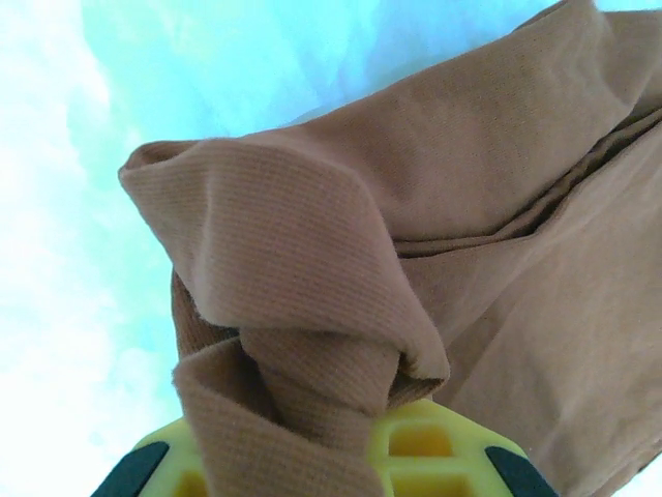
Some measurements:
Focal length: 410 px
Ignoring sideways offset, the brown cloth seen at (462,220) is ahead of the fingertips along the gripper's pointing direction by 7.5 cm.
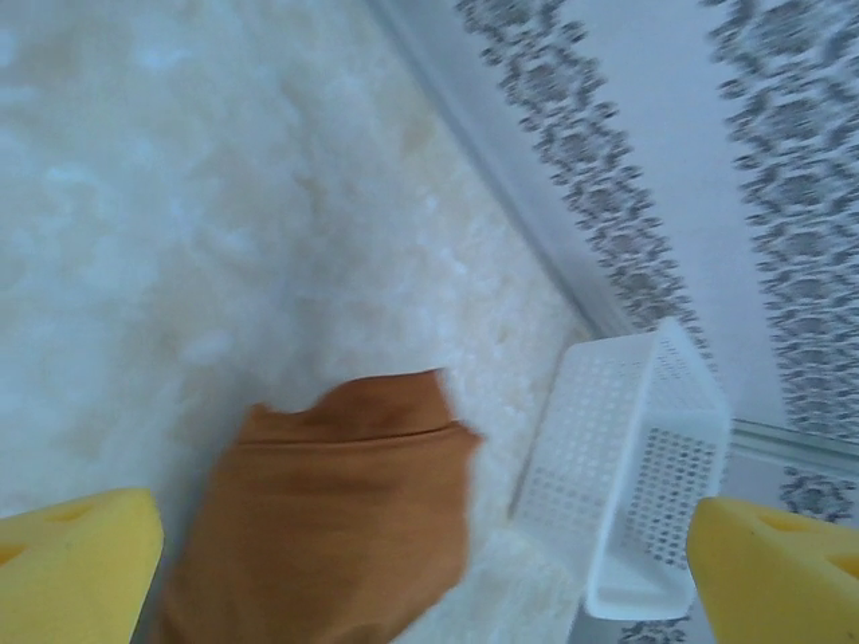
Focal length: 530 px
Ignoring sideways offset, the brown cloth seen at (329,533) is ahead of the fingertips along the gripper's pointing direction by 5.7 cm.
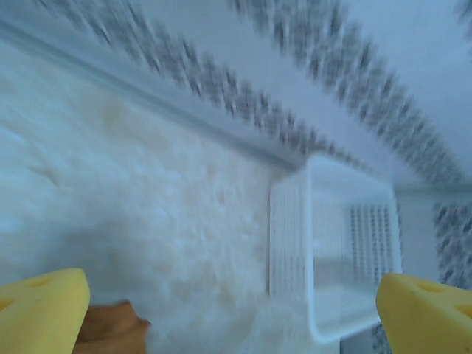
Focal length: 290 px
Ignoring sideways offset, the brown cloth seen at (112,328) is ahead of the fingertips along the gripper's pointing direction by 6.8 cm.
